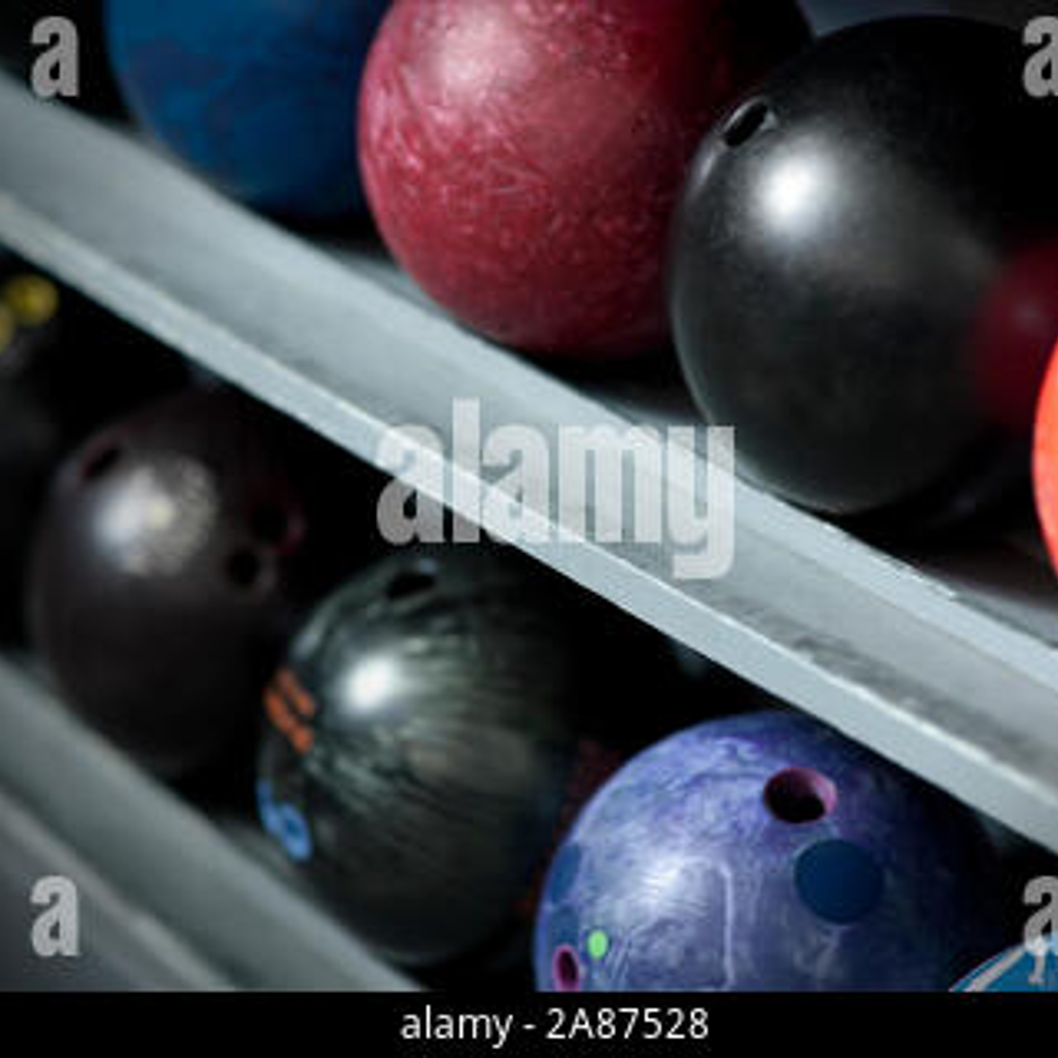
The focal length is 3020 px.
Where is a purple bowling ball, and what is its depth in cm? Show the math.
Location: (768, 871)
Opposite edges: (547, 877), (993, 867)
Size in pixels = √((993 - 547)² + (877 - 867)²) = 446 px
True size ≈ 20.8 cm
Depth = focal length · true size / size in pixels = 3020 · 20.8 / 446 = 140.8 cm
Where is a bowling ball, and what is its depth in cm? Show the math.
Location: (897, 262)
Opposite edges: (778, 487), (1016, 38)
Size in pixels = √((1016 - 778)² + (487 - 38)²) = 508 px
True size ≈ 21.8 cm
Depth = focal length · true size / size in pixels = 3020 · 21.8 / 508 = 129.6 cm
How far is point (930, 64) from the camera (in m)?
1.30
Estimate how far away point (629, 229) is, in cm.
142.7
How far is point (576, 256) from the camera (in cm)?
143.1
